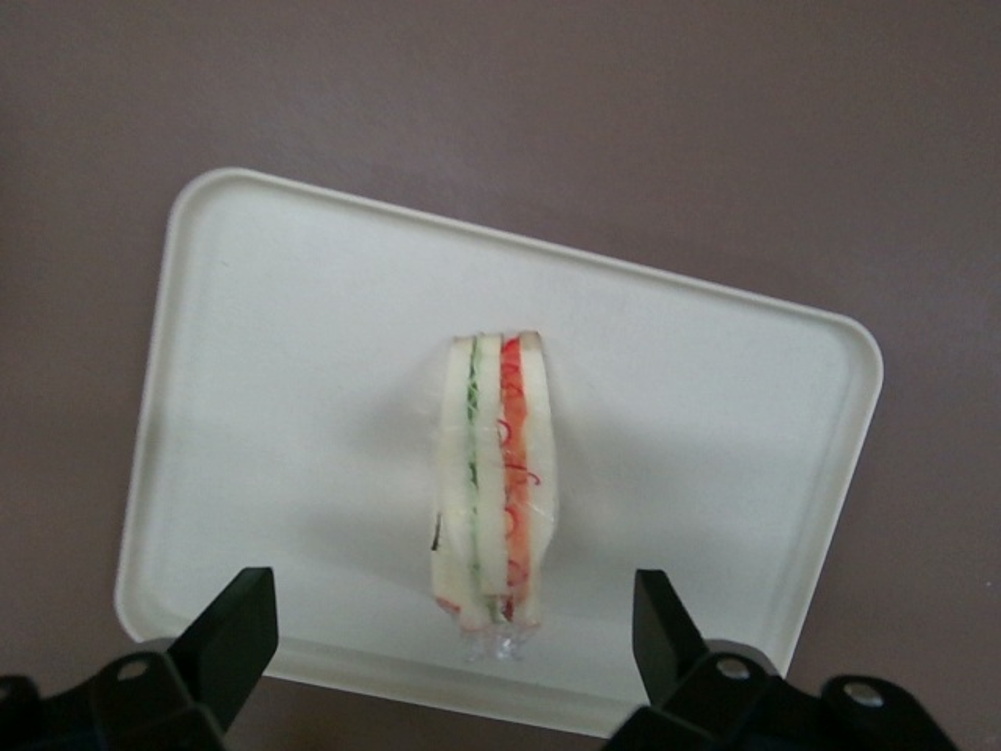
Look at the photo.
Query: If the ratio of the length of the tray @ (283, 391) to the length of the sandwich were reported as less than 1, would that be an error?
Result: Yes
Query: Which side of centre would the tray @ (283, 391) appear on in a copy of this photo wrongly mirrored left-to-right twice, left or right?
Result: Left
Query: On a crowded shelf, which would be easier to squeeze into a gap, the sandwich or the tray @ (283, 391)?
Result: The sandwich
